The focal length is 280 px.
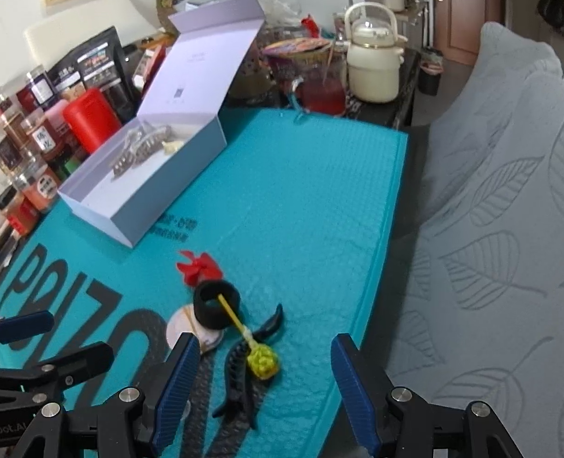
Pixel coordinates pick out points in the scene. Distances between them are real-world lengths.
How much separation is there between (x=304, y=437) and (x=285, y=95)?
0.575 m

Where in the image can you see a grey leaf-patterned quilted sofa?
(525, 207)

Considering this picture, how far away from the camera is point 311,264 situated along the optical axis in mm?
276

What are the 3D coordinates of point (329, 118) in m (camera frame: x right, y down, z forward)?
(0.076, -0.176, 0.423)

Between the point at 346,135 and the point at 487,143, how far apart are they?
0.307 meters

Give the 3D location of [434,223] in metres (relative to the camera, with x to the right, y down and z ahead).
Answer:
(0.236, -0.015, 0.396)

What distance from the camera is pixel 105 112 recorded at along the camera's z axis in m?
0.497

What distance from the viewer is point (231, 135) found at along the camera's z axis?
458mm

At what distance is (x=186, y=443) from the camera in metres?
0.179

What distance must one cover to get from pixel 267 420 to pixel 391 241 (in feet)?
1.353

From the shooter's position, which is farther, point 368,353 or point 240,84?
point 240,84

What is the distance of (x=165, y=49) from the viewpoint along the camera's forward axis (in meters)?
0.546

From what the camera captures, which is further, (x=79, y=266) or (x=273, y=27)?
(x=273, y=27)

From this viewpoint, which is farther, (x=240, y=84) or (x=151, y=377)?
(x=240, y=84)

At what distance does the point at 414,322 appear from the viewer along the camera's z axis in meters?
0.320

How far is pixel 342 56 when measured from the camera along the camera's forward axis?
433 mm

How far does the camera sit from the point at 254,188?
362mm

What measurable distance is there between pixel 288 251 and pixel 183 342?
0.197 m
